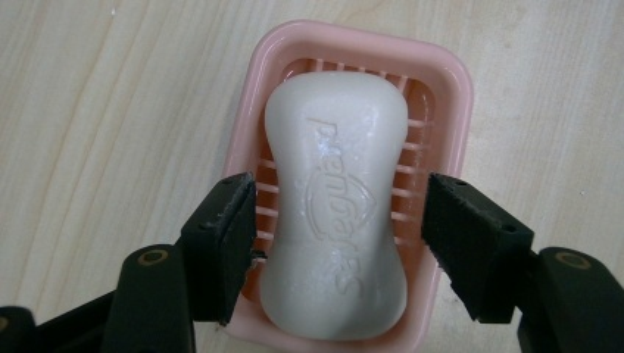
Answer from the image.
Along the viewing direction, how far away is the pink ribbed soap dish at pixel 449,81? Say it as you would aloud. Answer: One hundred nineteen millimetres.
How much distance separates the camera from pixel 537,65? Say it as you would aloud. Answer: One hundred forty-seven millimetres.
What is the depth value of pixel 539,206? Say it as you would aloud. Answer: One hundred forty-five millimetres.
